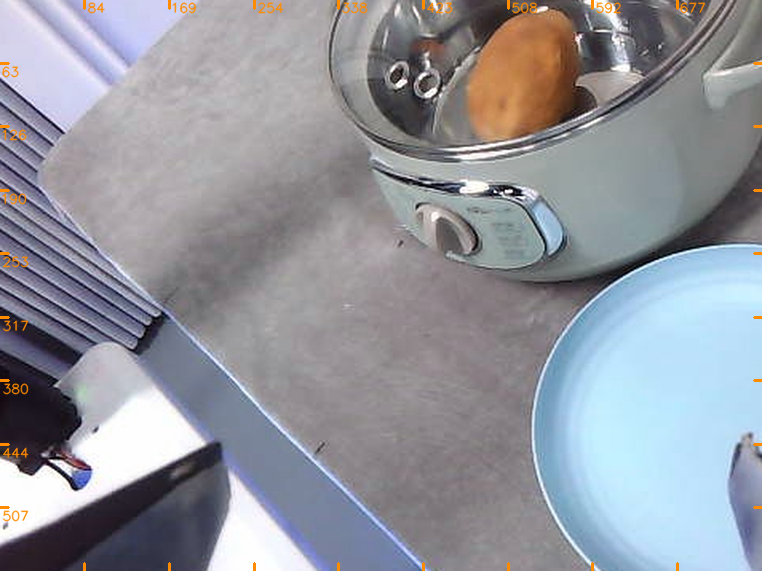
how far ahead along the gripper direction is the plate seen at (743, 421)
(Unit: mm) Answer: Around 215 millimetres forward.
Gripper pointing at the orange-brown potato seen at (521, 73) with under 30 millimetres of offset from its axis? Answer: No
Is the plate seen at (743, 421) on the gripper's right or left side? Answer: Right.
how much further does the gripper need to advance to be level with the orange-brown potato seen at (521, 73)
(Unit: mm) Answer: Approx. 324 millimetres.
